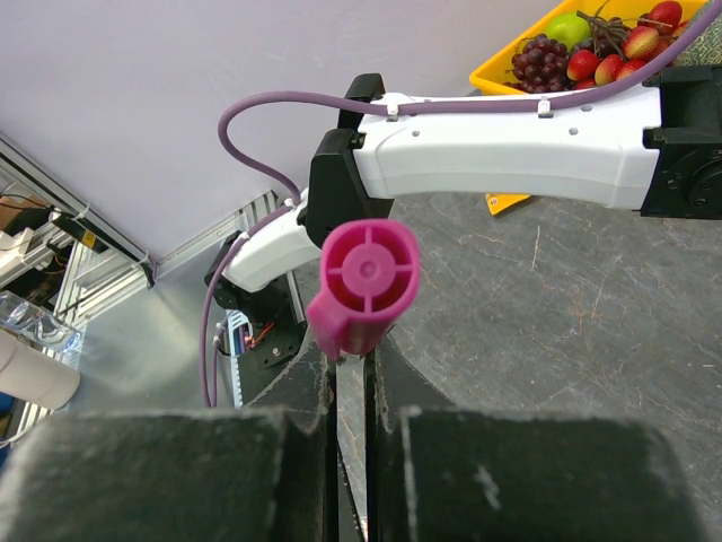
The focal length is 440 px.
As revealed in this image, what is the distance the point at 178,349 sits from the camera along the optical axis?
72.6 cm

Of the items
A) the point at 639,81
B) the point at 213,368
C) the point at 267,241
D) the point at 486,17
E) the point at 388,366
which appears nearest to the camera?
the point at 388,366

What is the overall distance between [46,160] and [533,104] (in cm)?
79.9

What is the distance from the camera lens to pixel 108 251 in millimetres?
982

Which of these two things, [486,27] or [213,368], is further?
[486,27]

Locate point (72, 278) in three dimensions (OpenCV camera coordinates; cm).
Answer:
(-67.9, 1.6, 103.6)

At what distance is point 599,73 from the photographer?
1.910ft

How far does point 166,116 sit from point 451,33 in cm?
52.3

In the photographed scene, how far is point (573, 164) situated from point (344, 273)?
0.739 feet

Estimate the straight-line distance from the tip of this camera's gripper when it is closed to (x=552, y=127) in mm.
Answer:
185

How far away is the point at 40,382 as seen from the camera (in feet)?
2.382

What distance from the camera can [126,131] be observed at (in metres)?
0.745

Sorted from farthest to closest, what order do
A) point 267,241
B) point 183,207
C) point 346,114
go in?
1. point 183,207
2. point 267,241
3. point 346,114

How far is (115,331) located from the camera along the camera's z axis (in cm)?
84.6

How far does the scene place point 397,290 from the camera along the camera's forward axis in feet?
0.266

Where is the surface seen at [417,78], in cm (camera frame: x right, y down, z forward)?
(11.1, -36.2, 82.3)

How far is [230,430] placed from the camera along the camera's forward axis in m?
0.034

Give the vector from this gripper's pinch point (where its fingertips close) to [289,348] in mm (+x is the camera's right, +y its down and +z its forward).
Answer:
(-93, 86, 453)

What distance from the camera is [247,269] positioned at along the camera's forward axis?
0.508 metres

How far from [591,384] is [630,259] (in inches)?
5.95

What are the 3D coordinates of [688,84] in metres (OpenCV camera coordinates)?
(0.182, -0.103, 0.241)

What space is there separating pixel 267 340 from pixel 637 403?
447mm

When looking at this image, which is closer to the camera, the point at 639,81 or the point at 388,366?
the point at 388,366

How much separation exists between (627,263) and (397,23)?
1.798ft

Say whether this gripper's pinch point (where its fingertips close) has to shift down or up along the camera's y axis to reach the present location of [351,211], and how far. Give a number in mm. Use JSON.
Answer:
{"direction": "up", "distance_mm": 61}

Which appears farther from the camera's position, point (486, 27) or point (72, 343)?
point (72, 343)

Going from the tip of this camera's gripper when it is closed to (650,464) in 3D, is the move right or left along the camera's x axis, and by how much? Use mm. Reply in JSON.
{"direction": "right", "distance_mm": 24}
